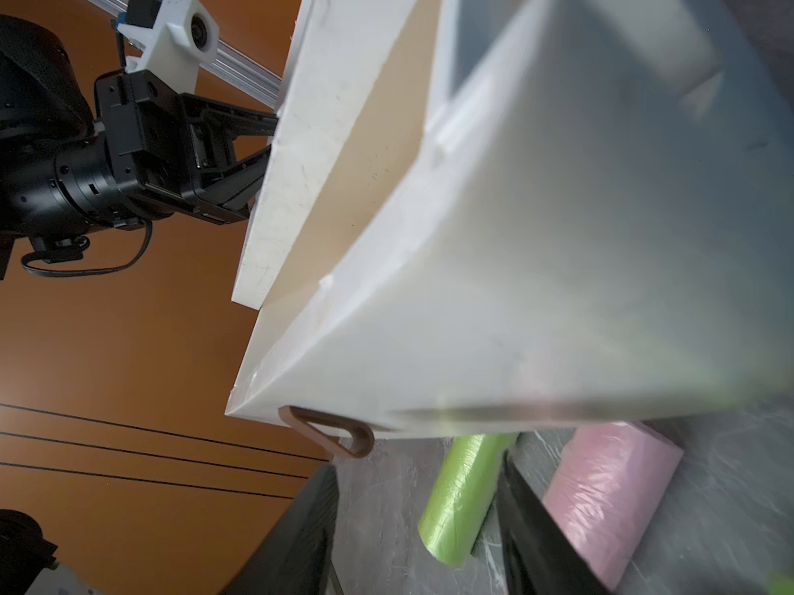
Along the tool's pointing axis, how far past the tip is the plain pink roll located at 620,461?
About 62 mm, forward only.
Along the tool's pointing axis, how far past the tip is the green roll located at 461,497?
About 114 mm, forward only.
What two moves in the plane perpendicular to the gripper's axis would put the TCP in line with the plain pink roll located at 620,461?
Move 112 mm to the right and 71 mm down.
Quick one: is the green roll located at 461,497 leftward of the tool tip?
no
